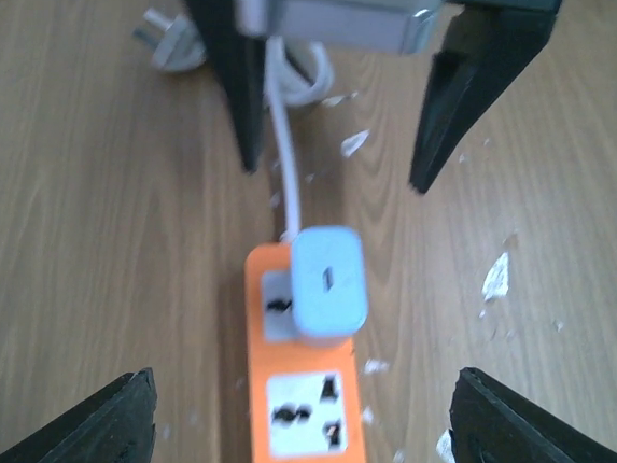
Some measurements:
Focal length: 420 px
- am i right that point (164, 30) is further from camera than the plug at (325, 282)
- yes
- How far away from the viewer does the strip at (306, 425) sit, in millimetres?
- 183 millimetres
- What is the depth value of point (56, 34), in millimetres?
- 297 millimetres
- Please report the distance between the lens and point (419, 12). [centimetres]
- 8.5 centimetres
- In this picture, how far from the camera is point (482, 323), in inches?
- 9.1 inches
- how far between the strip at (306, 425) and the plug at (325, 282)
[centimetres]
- 6.9 centimetres
